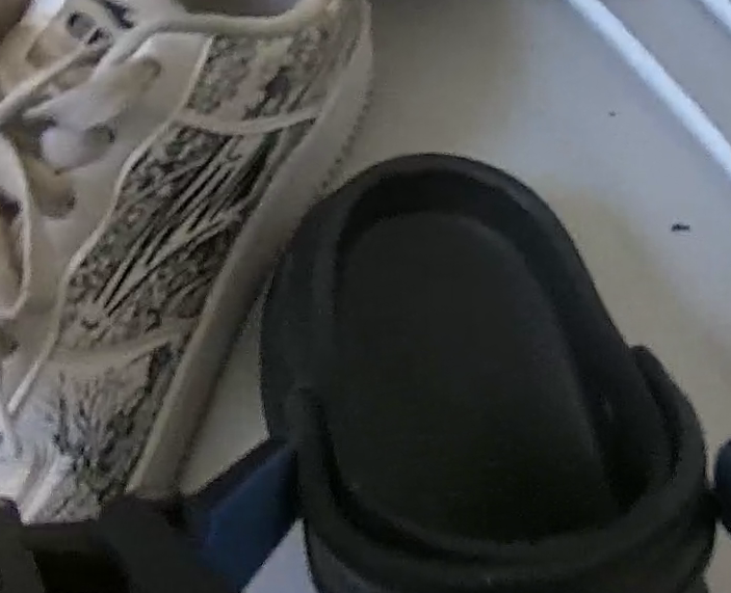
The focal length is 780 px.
i need the depth for the white patterned sneaker seen at (77, 203)
(in centimetres) No need to be exact. -> 16
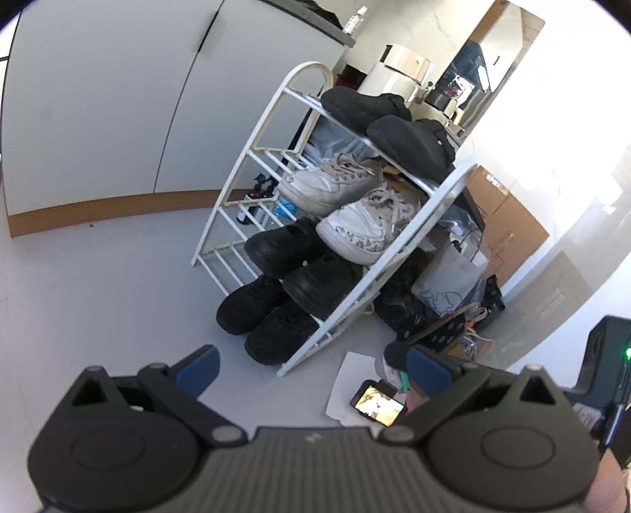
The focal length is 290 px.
i need the depth for the phone seen at (379, 403)
(in centimetres) No need to be exact. -> 76
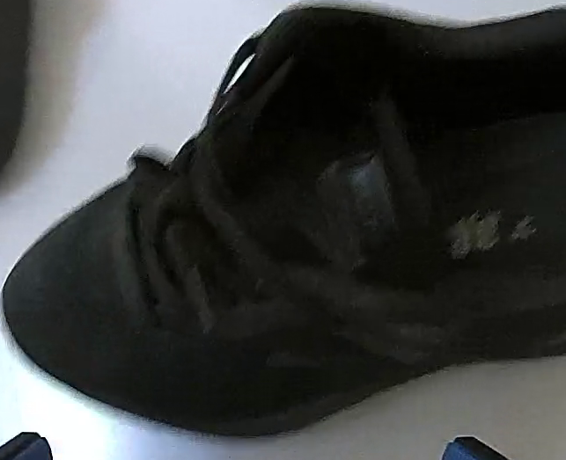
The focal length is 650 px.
i need the depth for the surface at (199, 456)
(in centimetres) No need to be exact. -> 27
